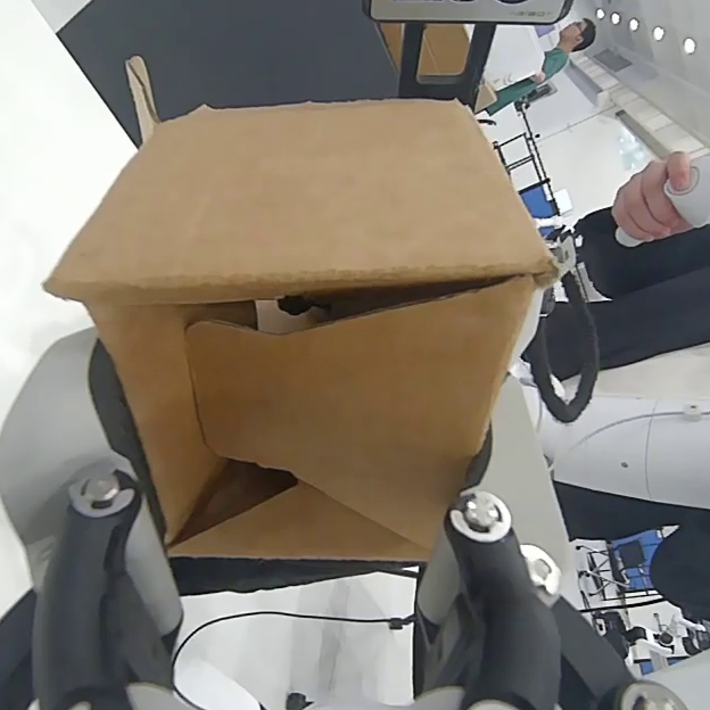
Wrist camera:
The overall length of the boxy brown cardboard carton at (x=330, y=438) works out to 0.10 m.
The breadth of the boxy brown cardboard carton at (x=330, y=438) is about 0.07 m.
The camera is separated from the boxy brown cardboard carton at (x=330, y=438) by 0.11 m.
